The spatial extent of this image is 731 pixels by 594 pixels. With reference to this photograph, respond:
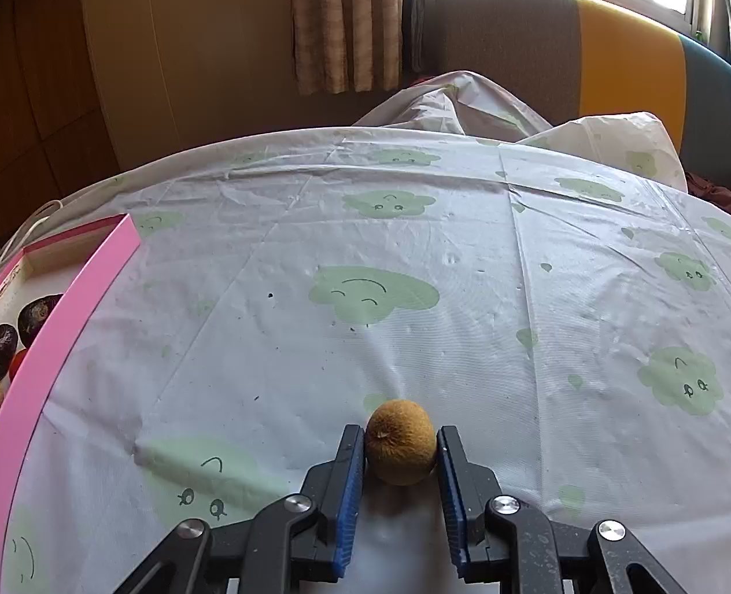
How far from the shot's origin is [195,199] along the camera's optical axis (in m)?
0.30

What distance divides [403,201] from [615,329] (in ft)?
0.55

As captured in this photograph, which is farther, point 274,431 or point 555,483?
point 274,431

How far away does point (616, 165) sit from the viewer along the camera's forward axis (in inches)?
15.79

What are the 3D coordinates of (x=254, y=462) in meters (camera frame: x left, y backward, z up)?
(0.043, -0.118, -0.060)

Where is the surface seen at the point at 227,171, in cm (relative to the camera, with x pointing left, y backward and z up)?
(14.4, -33.4, 13.3)

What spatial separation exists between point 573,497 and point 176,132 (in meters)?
1.64

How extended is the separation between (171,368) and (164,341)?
0.02 metres

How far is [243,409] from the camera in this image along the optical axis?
0.14 meters

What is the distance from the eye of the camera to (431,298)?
0.581 ft

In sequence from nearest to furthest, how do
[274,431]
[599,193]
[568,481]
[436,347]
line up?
[568,481], [274,431], [436,347], [599,193]

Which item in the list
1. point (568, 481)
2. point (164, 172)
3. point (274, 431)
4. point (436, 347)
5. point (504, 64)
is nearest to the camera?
point (568, 481)

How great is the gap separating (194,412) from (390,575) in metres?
0.10

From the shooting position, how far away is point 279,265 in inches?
8.28

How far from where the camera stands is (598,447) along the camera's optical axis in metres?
0.11

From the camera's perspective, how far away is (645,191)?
280 millimetres

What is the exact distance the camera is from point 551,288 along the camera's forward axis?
0.18 m

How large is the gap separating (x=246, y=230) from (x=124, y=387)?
138mm

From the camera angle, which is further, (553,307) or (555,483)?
(553,307)

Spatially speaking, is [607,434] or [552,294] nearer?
[607,434]

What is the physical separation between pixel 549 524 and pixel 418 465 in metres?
0.05

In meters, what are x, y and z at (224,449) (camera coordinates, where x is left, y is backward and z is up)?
(0.057, -0.123, -0.058)

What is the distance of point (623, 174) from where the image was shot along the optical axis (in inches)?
12.22
